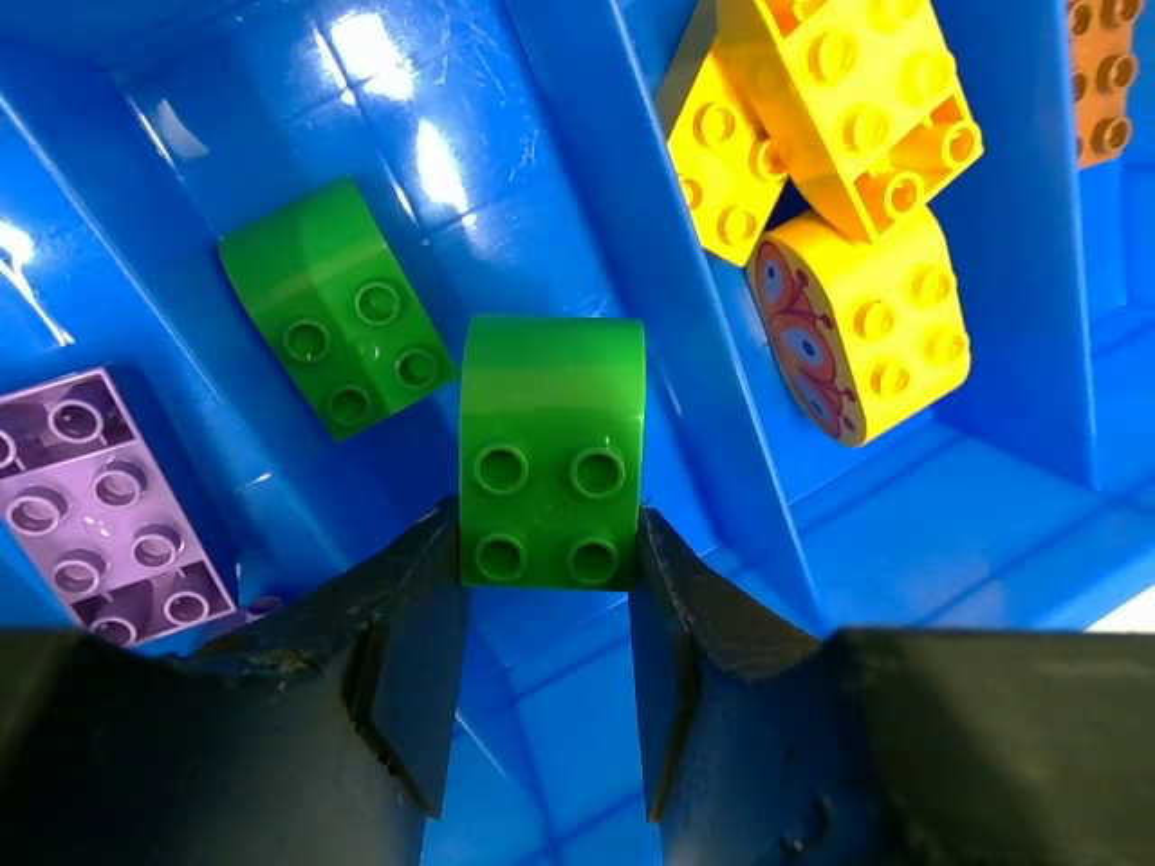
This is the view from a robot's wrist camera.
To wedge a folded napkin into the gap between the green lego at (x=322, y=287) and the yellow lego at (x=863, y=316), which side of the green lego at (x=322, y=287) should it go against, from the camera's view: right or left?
Right

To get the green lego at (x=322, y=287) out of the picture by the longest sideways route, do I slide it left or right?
Right

